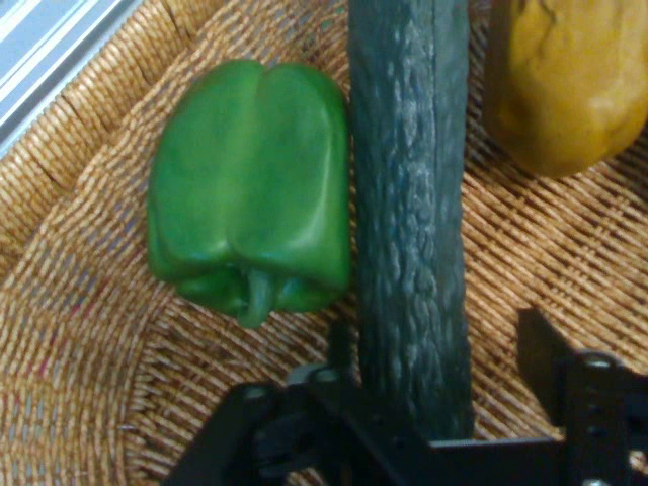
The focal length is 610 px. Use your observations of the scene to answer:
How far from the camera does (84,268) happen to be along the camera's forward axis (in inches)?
8.69

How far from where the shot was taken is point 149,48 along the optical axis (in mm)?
210

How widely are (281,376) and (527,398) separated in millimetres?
88

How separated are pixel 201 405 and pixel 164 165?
91 millimetres

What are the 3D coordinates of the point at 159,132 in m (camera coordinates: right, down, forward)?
(-0.060, -0.040, 0.225)

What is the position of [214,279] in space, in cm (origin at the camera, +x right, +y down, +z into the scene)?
(-3.7, 1.3, 20.3)

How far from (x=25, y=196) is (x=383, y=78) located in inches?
4.64

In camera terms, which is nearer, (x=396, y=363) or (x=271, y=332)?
(x=396, y=363)

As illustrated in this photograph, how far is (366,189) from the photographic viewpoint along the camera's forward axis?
0.193 m

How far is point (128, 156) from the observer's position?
8.47 inches

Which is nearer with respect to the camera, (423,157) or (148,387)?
(423,157)

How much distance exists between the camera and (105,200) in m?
0.217

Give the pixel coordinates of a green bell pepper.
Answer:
(254, 192)

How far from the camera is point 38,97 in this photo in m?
0.267

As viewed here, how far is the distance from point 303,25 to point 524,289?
140 millimetres

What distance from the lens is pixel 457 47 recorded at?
0.623 ft

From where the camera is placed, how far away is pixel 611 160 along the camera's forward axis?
0.241 m
